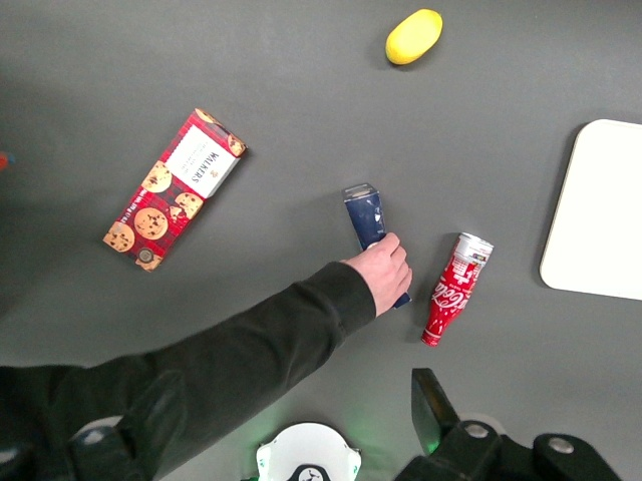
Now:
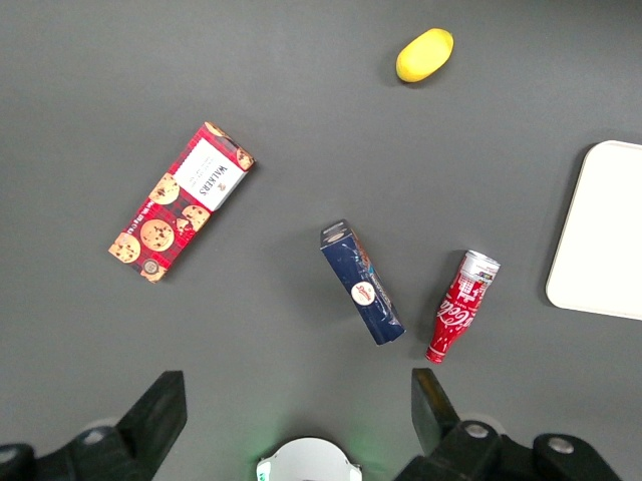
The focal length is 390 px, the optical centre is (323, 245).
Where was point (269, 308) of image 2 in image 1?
hidden
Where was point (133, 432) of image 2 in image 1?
on the gripper
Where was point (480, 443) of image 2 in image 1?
on the gripper
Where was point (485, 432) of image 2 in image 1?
on the gripper
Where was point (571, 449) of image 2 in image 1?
on the gripper
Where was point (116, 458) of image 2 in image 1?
on the gripper
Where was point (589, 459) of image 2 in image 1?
on the gripper
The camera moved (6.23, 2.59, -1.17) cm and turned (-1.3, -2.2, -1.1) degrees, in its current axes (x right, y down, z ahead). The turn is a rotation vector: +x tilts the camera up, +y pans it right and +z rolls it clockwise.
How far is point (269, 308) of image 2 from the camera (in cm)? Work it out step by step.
Match in image 1: hidden, so can't triangulate
Estimated depth ≈ 62.0 cm
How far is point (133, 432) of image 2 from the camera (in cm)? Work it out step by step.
Match in image 1: it moves with the camera, so can't triangulate
Estimated depth ≈ 11.4 cm
